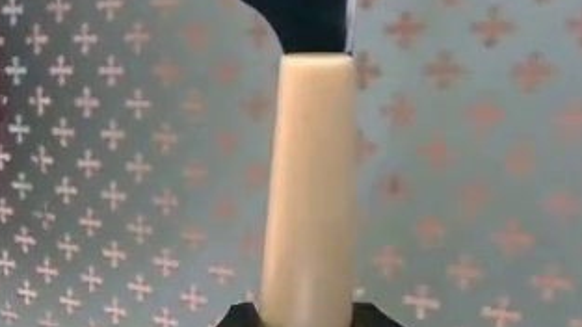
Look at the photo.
Question: The knife near column 307, row 261 to pixel column 43, row 38, how far? In meters, please. No need to be exact.
Answer: 0.10

Question: depth of the knife near column 307, row 261
In meters, please. No need to be exact.
Answer: 0.10

Question: Work out how far pixel column 227, row 17 is from the camera's viewpoint. In meters, please. No need to be exact.
Answer: 0.14

Question: Distance of pixel column 532, row 75 from camera < 0.28 m? Yes or no?
Answer: Yes

Question: closer to camera: pixel column 171, row 262 or pixel column 343, row 121?
Answer: pixel column 343, row 121

Question: At what distance from the camera does pixel column 246, row 314 appear? In meters, please. No need to be exact.
Answer: 0.10

Question: Quick one: depth of pixel column 549, row 6? In meters, please. No need to be exact.
Answer: 0.12

